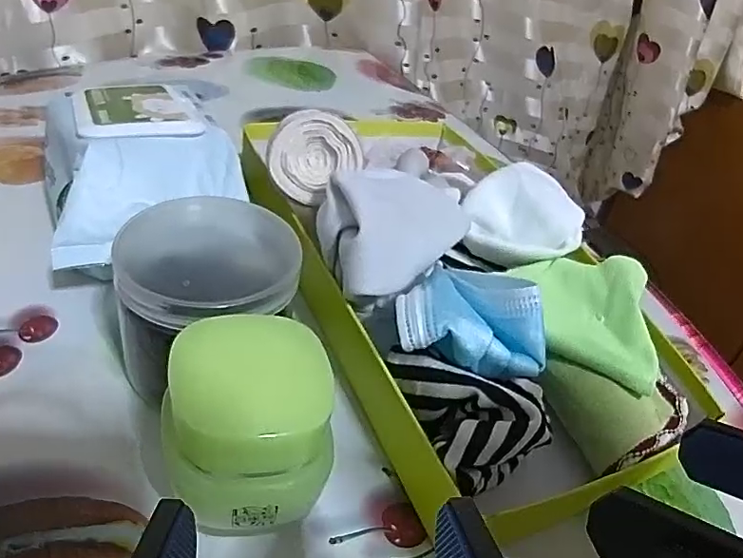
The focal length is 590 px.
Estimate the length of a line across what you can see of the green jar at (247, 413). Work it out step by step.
Physical size ≈ 7.0 cm
Edges: (247, 315), (247, 534)
Size in pixels = 534 − 315 = 219 px
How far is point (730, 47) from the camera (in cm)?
66.7
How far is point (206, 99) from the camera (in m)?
0.459
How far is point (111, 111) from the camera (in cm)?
26.2
